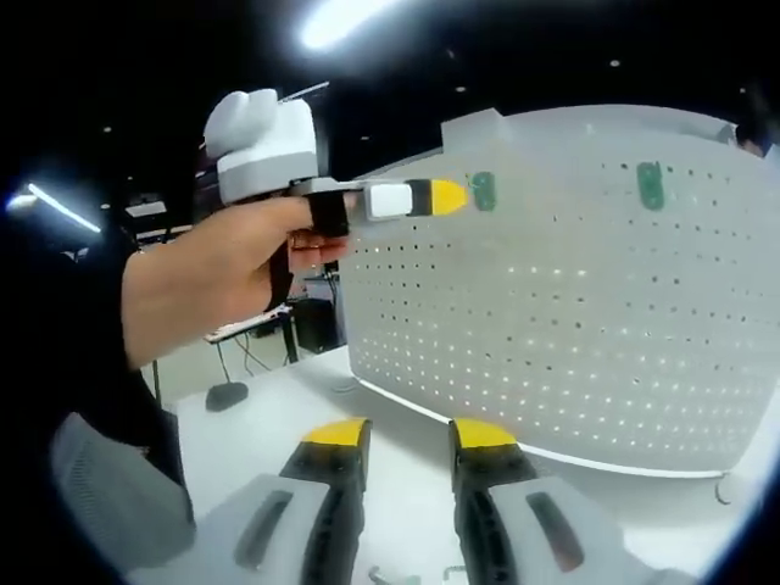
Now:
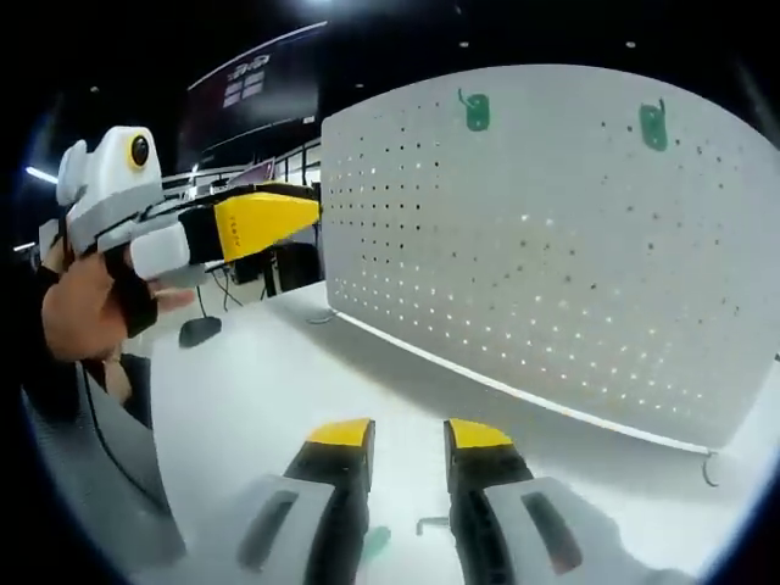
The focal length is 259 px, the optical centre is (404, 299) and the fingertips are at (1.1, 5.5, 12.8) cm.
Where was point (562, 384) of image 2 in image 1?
[576, 440]
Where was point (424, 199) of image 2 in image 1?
[438, 258]
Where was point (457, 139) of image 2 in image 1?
[466, 210]
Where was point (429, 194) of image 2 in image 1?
[442, 253]
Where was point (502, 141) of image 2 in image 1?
[508, 215]
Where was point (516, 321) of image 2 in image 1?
[528, 386]
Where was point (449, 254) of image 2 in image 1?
[463, 315]
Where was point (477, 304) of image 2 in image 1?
[491, 364]
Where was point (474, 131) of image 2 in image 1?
[482, 210]
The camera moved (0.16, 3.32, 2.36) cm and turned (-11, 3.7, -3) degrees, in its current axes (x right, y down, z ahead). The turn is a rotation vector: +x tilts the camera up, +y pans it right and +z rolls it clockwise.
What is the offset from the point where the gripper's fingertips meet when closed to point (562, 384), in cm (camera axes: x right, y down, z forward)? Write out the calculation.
Same point in image 1: (576, 440)
Lens distortion: too large to triangulate
Depth ≈ 23.6 cm
Right of the camera ≈ 17.4 cm
Down from the camera ≈ 9.5 cm
Offset = (right, down, depth) - fingertips = (17.4, 9.5, 23.6) - (1.1, 5.5, 12.8) = (16.3, 4.0, 10.8) cm
Between the fingers? no
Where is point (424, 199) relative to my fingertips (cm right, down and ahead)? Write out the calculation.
Same point in image 1: (438, 258)
Lens distortion: too large to triangulate
Depth ≈ 28.7 cm
Right of the camera ≈ 2.3 cm
Down from the camera ≈ -11.7 cm
Offset = (right, down, depth) - fingertips = (2.3, -11.7, 28.7) - (1.1, 5.5, 12.8) = (1.2, -17.2, 15.9) cm
Between the fingers? no
